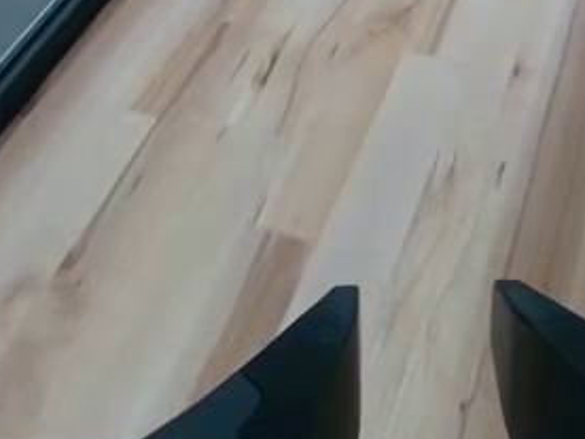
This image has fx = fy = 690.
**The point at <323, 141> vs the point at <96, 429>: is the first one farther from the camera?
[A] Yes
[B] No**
[A]

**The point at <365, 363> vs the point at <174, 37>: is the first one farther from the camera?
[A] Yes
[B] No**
[B]

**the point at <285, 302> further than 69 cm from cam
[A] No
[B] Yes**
[A]

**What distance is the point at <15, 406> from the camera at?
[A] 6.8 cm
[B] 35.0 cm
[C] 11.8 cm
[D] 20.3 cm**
[B]

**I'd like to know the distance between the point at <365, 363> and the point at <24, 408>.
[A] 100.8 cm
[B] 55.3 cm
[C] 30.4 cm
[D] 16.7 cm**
[D]

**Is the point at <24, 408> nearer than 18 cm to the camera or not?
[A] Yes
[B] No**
[B]

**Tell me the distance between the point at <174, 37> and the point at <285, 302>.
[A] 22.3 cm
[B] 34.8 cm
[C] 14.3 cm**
[A]

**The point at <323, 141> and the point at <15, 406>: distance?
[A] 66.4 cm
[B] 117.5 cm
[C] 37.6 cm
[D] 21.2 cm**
[D]

